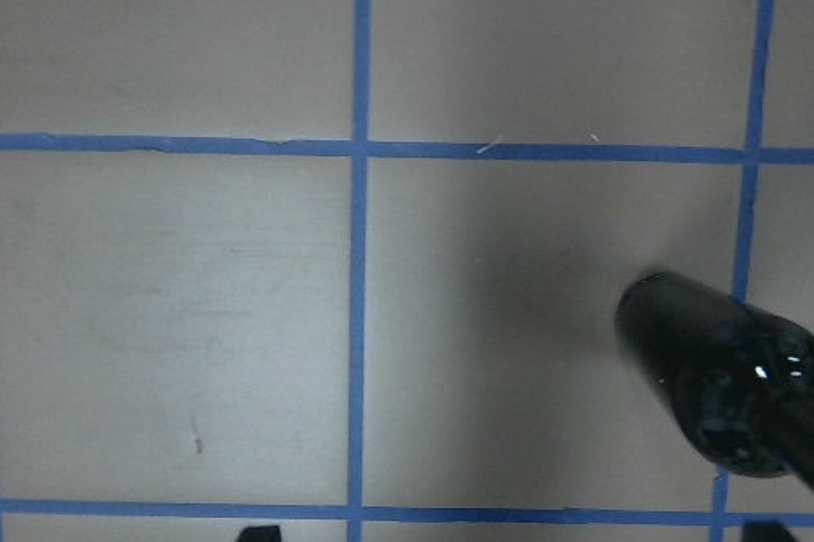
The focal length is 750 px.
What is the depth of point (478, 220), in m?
0.466
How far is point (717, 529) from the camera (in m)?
0.496
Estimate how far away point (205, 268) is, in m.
0.470
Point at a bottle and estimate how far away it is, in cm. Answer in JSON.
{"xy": [751, 386], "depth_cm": 30.5}
